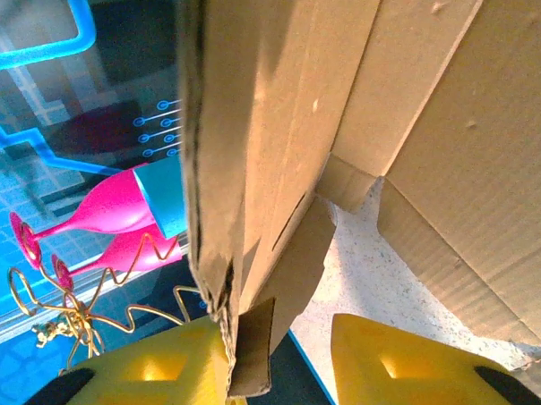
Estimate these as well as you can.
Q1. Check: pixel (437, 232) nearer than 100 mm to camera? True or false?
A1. false

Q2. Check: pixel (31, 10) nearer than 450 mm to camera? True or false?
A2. true

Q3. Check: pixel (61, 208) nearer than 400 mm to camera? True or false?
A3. false

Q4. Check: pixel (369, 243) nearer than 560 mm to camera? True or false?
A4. true

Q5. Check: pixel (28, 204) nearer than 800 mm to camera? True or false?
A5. true

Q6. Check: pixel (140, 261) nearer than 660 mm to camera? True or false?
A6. true

